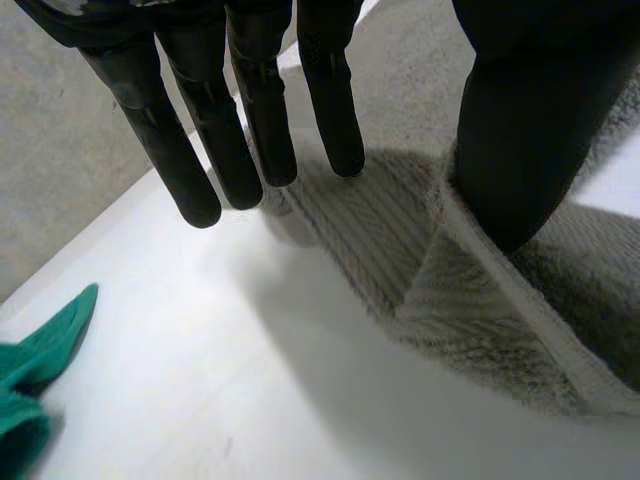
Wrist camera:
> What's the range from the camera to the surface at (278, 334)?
It's about 16.8cm away.
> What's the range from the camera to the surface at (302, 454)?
It's about 12.5cm away.
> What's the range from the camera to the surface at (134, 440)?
It's about 17.0cm away.
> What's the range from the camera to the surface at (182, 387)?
It's about 17.7cm away.
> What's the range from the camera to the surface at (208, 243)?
It's about 26.6cm away.
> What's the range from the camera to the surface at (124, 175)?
It's about 60.9cm away.
